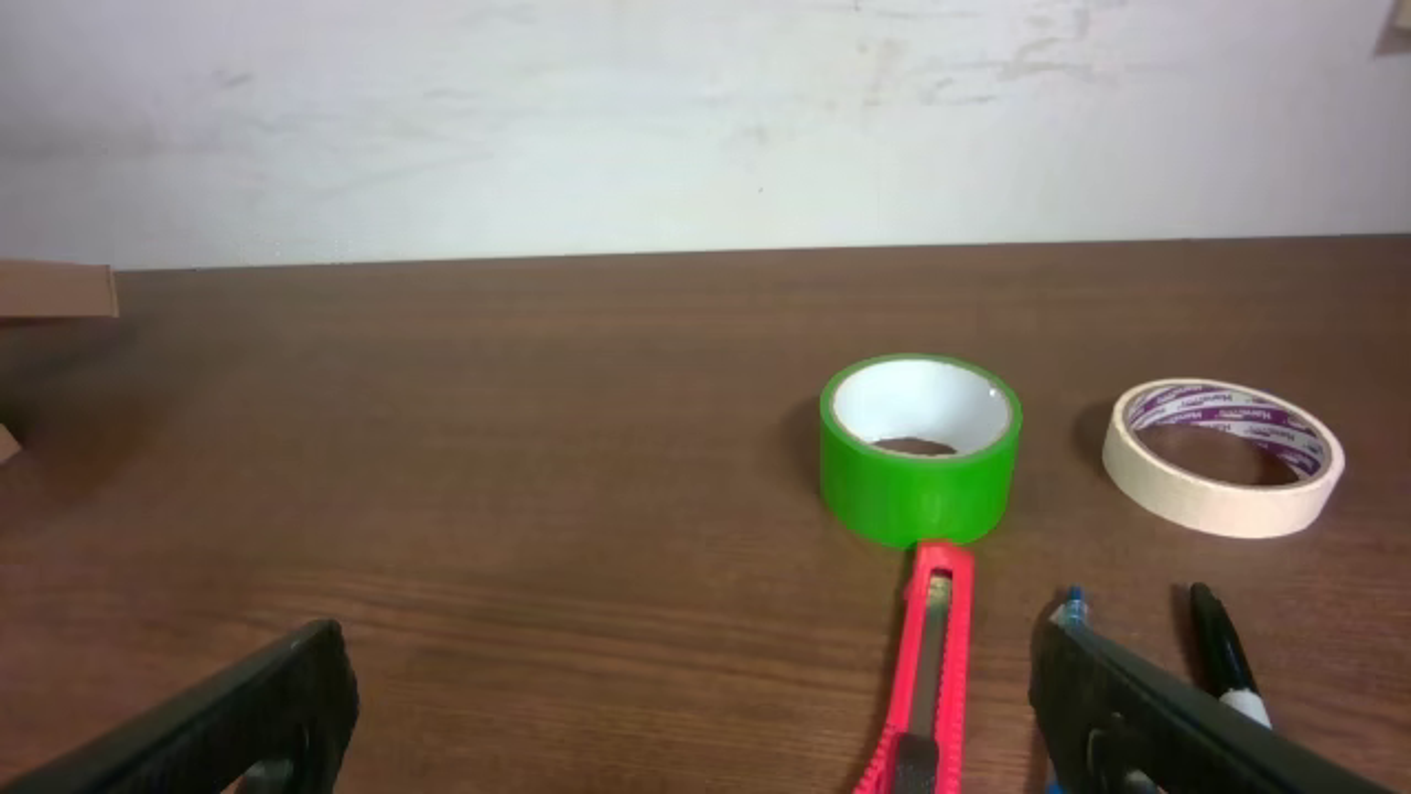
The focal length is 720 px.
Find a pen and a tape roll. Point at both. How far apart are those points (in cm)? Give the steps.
Pen: pixel (1218, 640), depth ≈ 26.1 cm
Tape roll: pixel (909, 497), depth ≈ 30.7 cm
Offset across the image ≈ 11.1 cm
Depth offset = 30.7 - 26.1 = 4.6 cm
Straight-line distance = √(offset across the image² + depth offset²) = √(11.1² + 4.6²) = 12.0 cm
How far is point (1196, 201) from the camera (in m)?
0.544
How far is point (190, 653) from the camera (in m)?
0.315
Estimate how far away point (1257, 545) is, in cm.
30.5
